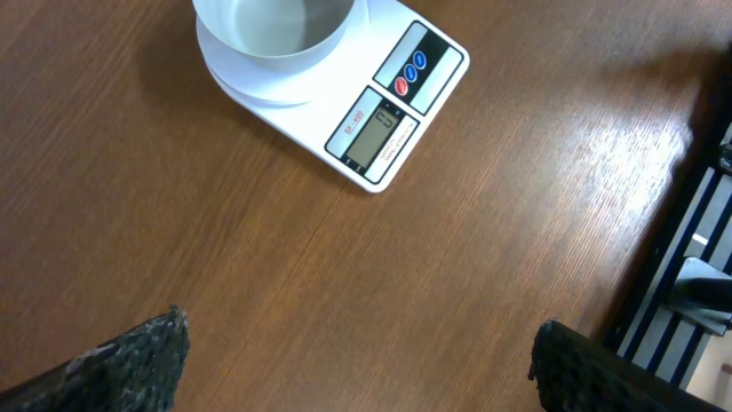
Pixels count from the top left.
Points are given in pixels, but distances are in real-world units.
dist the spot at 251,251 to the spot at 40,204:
19 cm
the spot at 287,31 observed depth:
30 cm
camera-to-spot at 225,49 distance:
30 cm
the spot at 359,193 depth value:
33 cm
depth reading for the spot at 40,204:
33 cm
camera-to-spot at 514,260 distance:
32 cm
